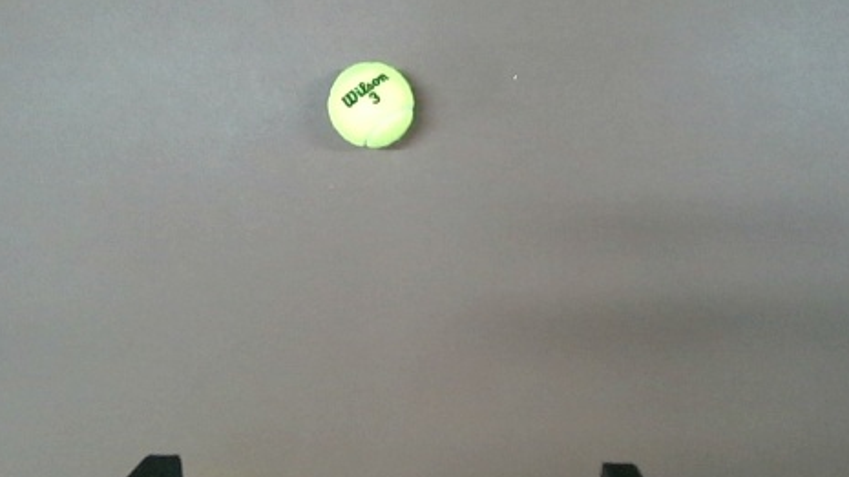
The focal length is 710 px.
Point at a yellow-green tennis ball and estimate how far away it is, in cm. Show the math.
Pixel: (371, 99)
Endpoints: (329, 105), (413, 105)
Apparent span = 413 - 329 = 84 px
Actual span ≈ 6.6 cm
Depth = focal length · actual span / apparent span = 710 · 6.6 / 84 = 55.8 cm
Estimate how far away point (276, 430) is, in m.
0.651
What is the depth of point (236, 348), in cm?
64.1
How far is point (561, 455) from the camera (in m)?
0.649
